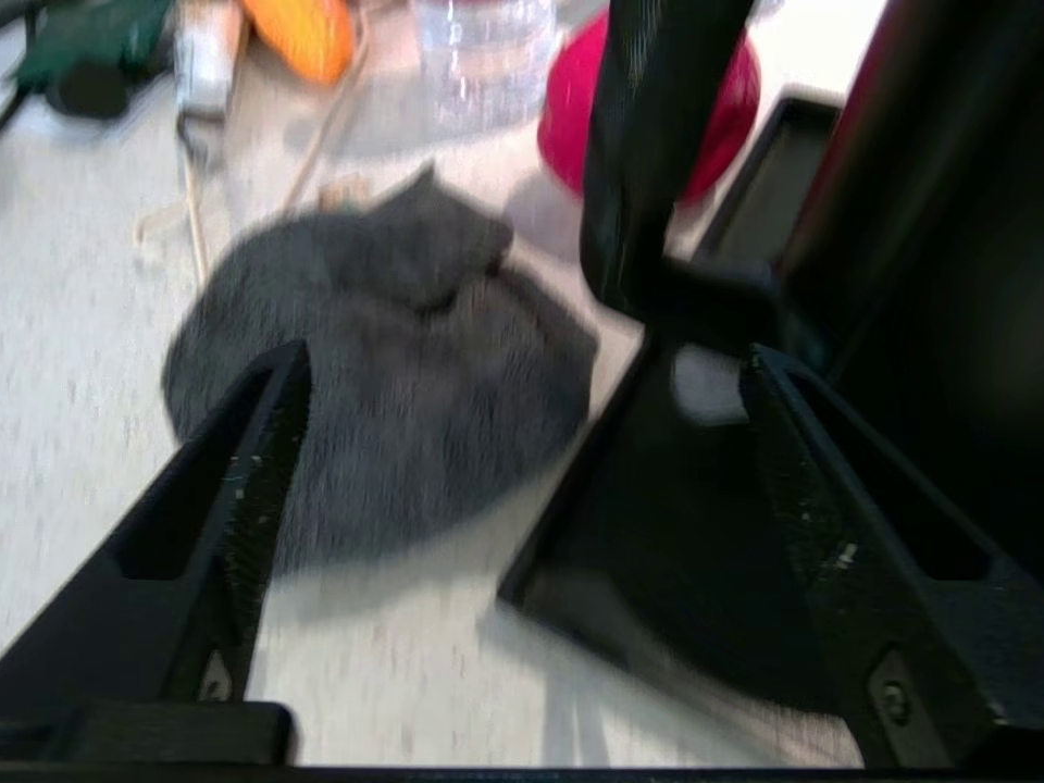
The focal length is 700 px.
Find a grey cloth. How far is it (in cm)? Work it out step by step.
Position in the image: (450, 355)
Edge pixels: (271, 227), (475, 510)
Span in pixels = sqrt((475 - 271)**2 + (510 - 227)**2) = 349 px
Physical span ~ 10.3 cm
Depth = focal length * physical span / span in pixels = 700 * 10.3 / 349 = 20.7 cm
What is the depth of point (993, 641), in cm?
7.2
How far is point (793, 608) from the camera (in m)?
0.19
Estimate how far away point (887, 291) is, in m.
0.15
